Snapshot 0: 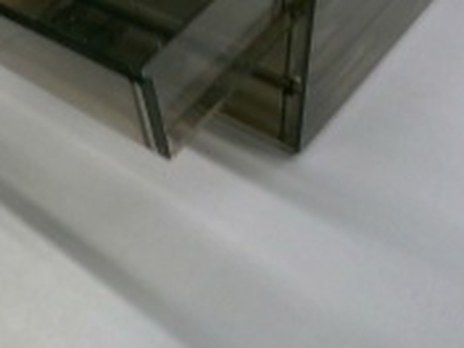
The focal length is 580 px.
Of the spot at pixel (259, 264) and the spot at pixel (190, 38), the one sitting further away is the spot at pixel (259, 264).
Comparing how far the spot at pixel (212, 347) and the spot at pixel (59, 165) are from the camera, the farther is the spot at pixel (59, 165).
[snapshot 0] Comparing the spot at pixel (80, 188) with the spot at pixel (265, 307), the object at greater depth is the spot at pixel (80, 188).
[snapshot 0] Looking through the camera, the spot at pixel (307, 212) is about twenty-two centimetres away.
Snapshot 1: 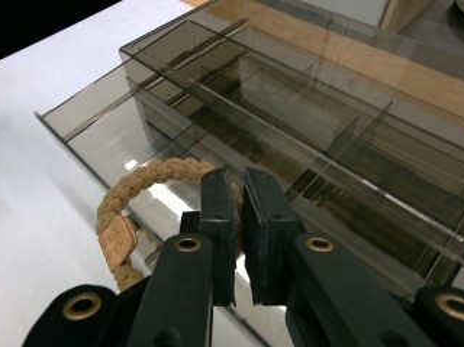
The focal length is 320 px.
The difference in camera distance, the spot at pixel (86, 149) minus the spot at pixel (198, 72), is four centimetres.
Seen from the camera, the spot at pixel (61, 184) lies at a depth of twenty-eight centimetres.
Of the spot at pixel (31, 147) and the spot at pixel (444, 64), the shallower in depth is the spot at pixel (444, 64).
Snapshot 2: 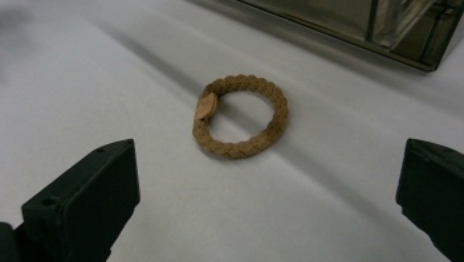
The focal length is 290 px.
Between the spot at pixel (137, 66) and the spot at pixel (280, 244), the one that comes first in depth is the spot at pixel (280, 244).
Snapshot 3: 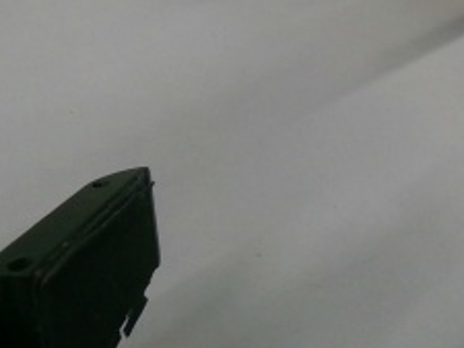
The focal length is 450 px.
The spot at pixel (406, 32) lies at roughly eighteen centimetres from the camera.
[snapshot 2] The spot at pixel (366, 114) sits fifteen centimetres from the camera.
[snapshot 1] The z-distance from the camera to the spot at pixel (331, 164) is fifteen centimetres.
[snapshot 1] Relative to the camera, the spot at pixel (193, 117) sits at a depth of twenty centimetres.
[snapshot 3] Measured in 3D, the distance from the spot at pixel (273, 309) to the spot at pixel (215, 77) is nine centimetres.
